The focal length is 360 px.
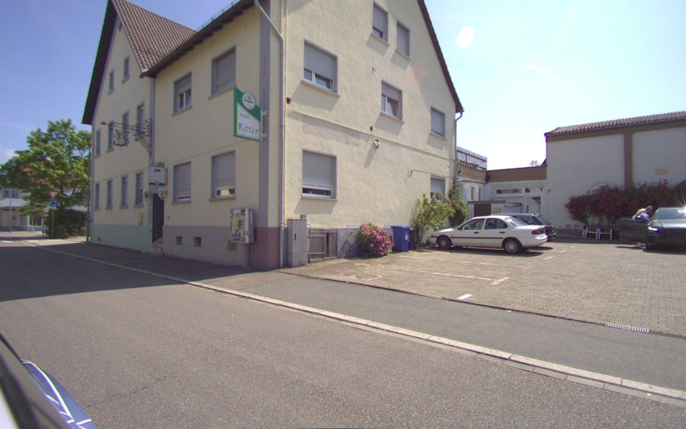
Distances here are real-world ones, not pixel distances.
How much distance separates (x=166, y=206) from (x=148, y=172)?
1573 millimetres

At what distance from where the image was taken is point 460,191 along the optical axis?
21016mm

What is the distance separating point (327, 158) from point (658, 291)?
9.32 metres

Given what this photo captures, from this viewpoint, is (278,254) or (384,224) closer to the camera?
(278,254)

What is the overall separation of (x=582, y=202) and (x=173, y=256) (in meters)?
21.4

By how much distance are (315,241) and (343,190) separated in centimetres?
226

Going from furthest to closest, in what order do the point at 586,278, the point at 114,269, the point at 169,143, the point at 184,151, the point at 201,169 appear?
the point at 169,143, the point at 184,151, the point at 201,169, the point at 114,269, the point at 586,278

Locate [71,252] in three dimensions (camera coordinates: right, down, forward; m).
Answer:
(-13.69, 1.94, 18.36)

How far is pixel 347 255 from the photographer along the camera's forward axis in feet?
42.8

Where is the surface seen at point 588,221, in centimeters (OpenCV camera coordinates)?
(1418, 48, 2011)

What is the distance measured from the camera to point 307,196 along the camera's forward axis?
11842 mm

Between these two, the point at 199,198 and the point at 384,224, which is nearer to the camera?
the point at 199,198

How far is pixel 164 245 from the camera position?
50.7ft

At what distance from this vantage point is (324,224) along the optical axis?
12.2m

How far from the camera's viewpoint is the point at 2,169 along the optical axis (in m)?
30.6

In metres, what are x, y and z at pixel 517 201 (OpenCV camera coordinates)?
(11.34, -0.72, 22.50)

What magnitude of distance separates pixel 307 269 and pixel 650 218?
14709mm

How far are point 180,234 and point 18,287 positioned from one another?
20.9 feet

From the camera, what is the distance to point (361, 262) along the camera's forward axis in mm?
11841

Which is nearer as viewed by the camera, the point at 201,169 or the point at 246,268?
the point at 246,268

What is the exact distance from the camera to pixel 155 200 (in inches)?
652

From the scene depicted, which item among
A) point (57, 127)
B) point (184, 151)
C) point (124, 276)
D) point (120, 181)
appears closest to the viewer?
point (124, 276)

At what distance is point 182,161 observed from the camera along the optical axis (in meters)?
14.5
